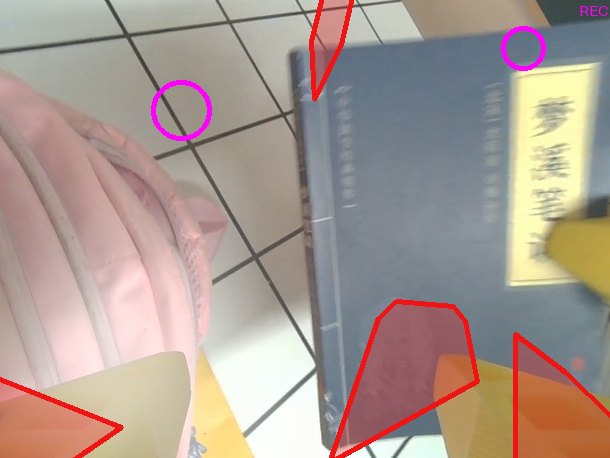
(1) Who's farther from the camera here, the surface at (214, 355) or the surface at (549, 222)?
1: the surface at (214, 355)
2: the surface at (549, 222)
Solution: 1
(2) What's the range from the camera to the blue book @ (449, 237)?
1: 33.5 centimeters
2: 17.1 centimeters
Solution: 2
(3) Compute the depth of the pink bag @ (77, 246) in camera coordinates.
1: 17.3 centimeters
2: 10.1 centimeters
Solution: 1
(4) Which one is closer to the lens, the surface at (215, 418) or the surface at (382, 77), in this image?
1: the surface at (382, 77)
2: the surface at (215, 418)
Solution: 1
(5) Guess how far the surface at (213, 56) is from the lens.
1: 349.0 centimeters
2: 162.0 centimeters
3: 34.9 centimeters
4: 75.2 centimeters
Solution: 3
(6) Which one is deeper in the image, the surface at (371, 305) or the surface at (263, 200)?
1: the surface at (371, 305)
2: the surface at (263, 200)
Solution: 2
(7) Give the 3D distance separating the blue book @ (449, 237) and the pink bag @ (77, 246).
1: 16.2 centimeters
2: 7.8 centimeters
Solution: 1
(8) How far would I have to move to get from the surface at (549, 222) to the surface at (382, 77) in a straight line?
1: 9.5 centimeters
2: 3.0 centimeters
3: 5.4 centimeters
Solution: 1
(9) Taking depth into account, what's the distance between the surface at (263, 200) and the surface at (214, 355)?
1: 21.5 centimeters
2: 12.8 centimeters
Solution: 2
